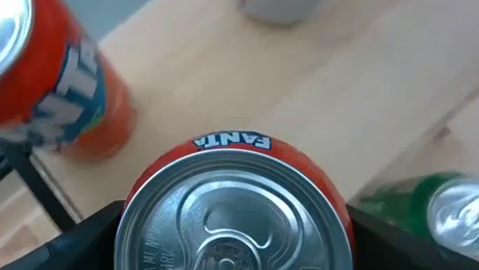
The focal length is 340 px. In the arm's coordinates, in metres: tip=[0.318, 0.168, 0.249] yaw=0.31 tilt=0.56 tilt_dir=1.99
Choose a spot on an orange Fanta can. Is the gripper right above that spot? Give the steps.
Orange Fanta can: at (233, 249)
Where the gripper would land: (230, 217)
Error right in the picture ≈ -0.001 m
Error up in the picture ≈ -0.009 m
Picture right, in the arm's axes = (cos(yaw), sin(yaw)) = (cos(0.31), sin(0.31)) = (0.952, 0.305)
Picture up, in the arm's axes = (-sin(yaw), cos(yaw)) = (-0.305, 0.952)
Move = error right × picture right + error up × picture up = -0.001 × (0.952, 0.305) + (-0.009) × (-0.305, 0.952) = (0.002, -0.009) m
Goal = tip + move = (0.318, 0.168) + (0.002, -0.009) = (0.320, 0.159) m
Length of the move = √(0.002² + (-0.009)²) = 0.009 m
Lined up (within 0.02 m)? 0.009 < 0.02, so yes
